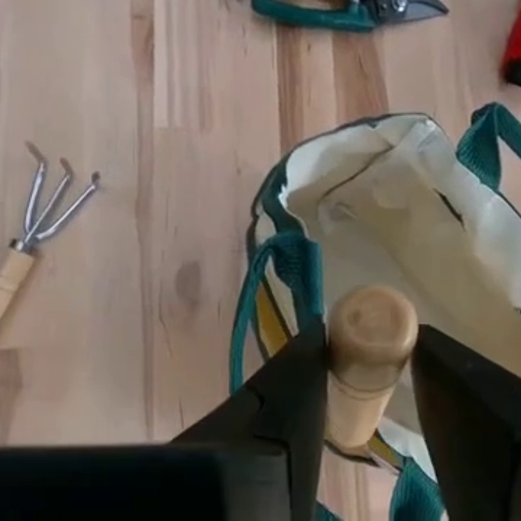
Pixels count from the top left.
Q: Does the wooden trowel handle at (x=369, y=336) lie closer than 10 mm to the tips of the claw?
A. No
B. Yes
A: A
